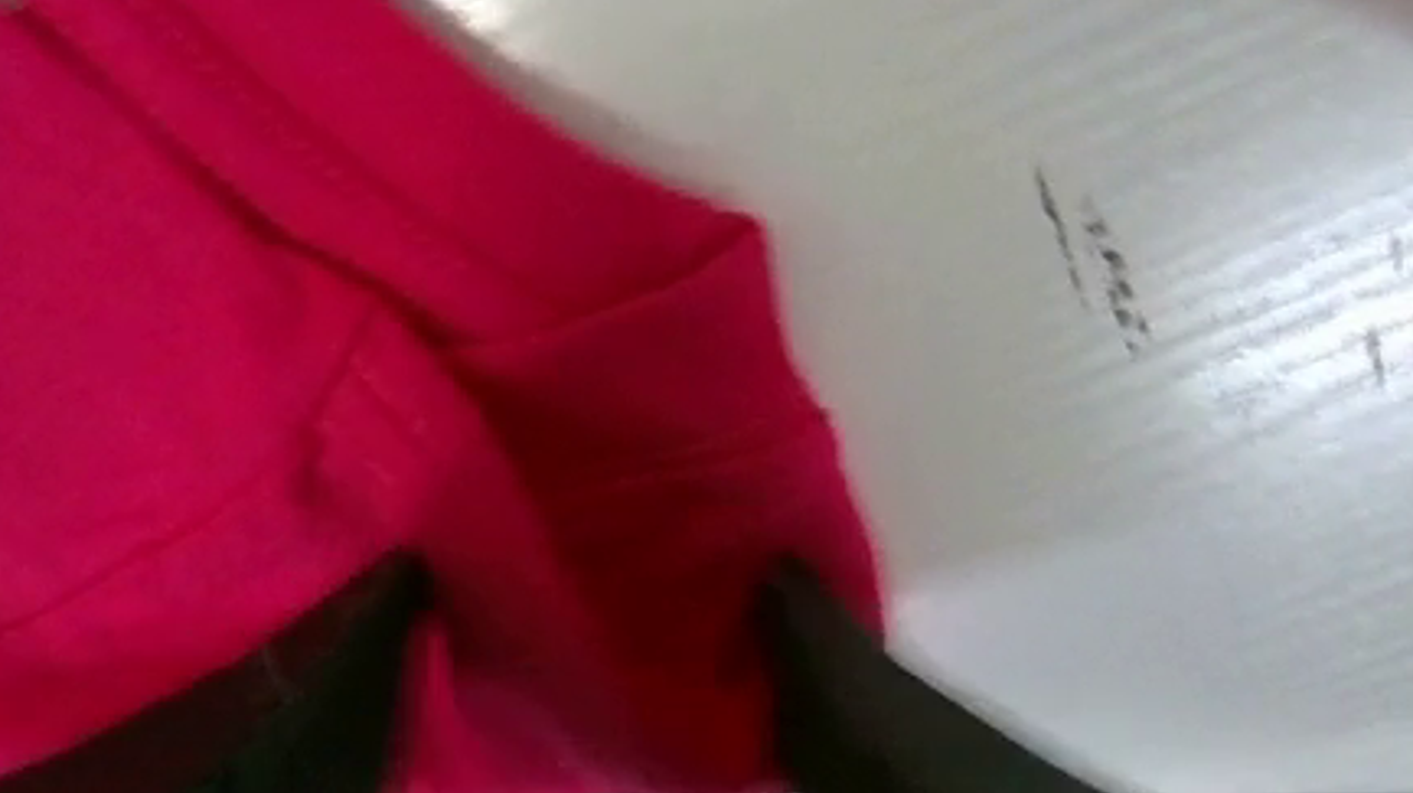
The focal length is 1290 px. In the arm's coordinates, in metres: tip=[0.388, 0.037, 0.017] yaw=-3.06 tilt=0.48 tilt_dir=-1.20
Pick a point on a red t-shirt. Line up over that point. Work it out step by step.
Red t-shirt: pixel (27, 347)
Where the gripper would land: (589, 582)
Error right in the image ≈ -0.064 m
Error up in the image ≈ 0.027 m
Image right, in the arm's axes = (cos(yaw), sin(yaw)) = (cos(-3.06), sin(-3.06)) = (-0.997, -0.082)
Image up, in the arm's axes = (-sin(yaw), cos(yaw)) = (0.082, -0.997)
Move = error right × image right + error up × image up = -0.064 × (-0.997, -0.082) + 0.027 × (0.082, -0.997) = (0.066, -0.022) m
New position = tip + move = (0.388, 0.037) + (0.066, -0.022) = (0.454, 0.015) m
Distance to move = √(0.066² + (-0.022)²) = 0.070 m
Already lined up (within 0.02 m)? 0.070 ≥ 0.02, so no
